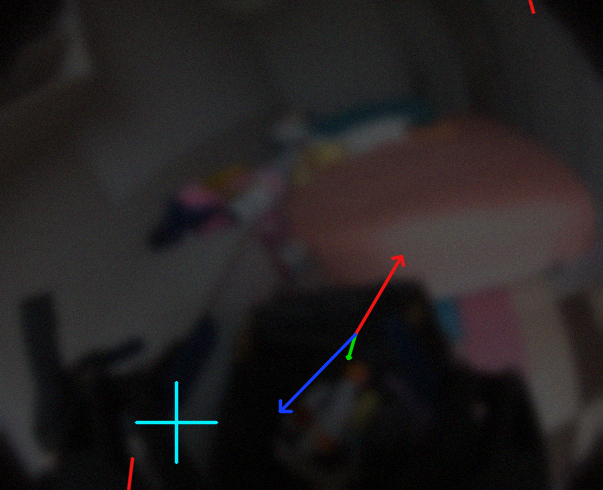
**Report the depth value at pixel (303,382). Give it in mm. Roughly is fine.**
About 430 mm.

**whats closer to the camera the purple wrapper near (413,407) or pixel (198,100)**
The purple wrapper near (413,407).

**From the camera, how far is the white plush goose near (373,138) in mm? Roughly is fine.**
About 1333 mm.

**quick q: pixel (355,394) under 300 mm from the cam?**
Nope.

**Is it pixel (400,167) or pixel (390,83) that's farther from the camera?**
Pixel (390,83).

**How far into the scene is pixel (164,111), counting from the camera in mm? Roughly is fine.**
About 797 mm.

